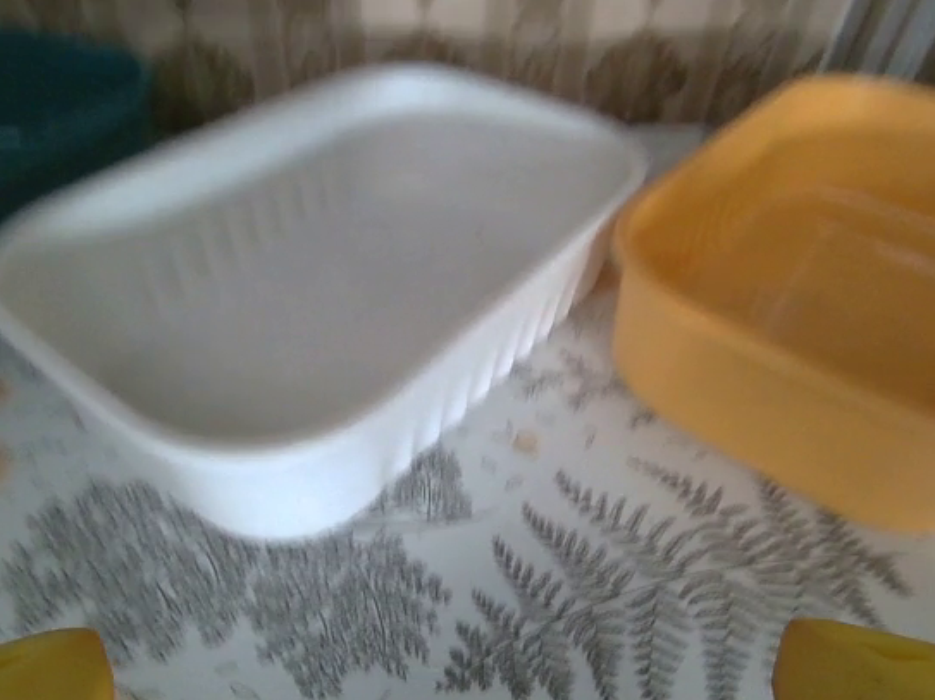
Q: Trimming one side off the image so that the white tray at 312,284 stays in, which side goes, the right or left?
A: right
Q: If I add a logo on one half, which half keeps it off the orange tray at 810,284, left or right?
A: left
